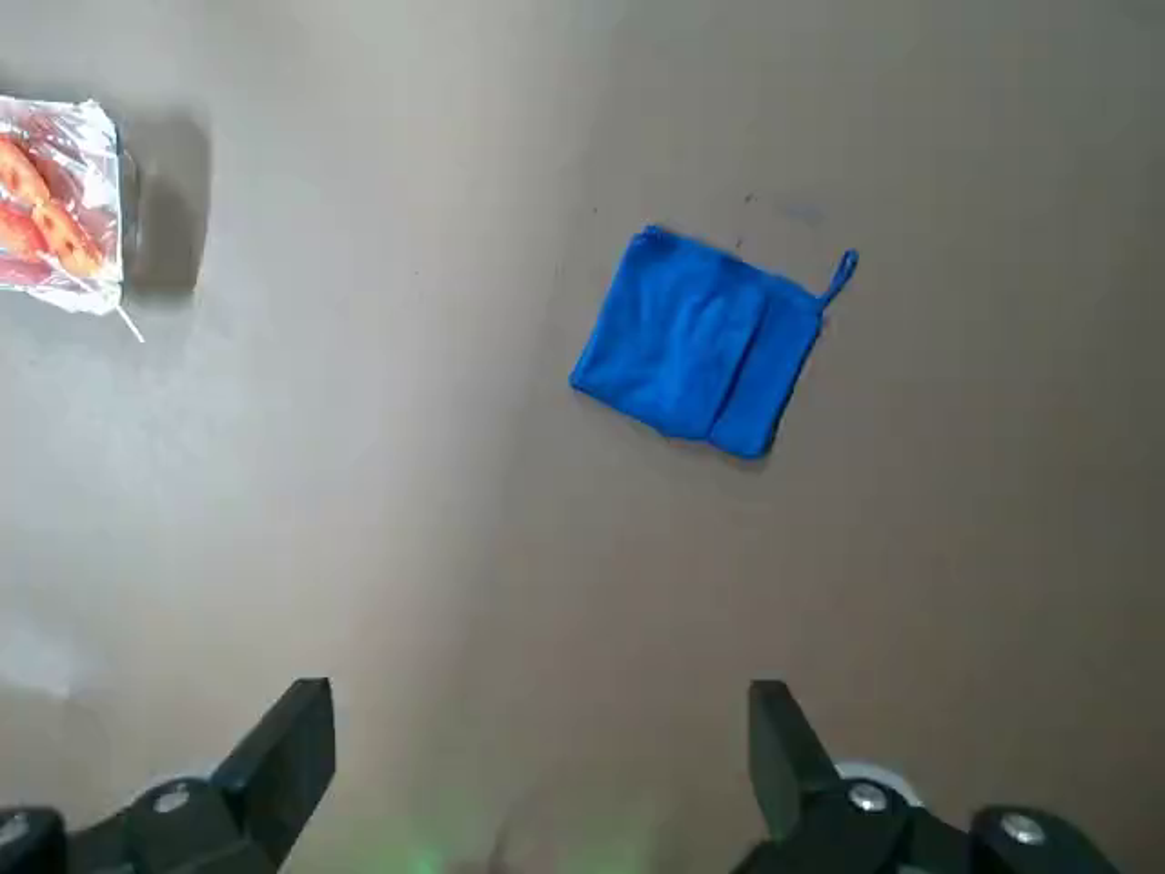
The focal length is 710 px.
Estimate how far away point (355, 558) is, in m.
0.625
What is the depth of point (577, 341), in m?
0.587
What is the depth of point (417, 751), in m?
0.657
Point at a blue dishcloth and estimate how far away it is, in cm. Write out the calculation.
Location: (701, 341)
Opposite edges: (617, 274), (801, 362)
Span in pixels = √((801 - 617)² + (362 - 274)²) = 204 px
Physical span ≈ 16.7 cm
Depth = focal length × physical span / span in pixels = 710 × 16.7 / 204 = 58.1 cm
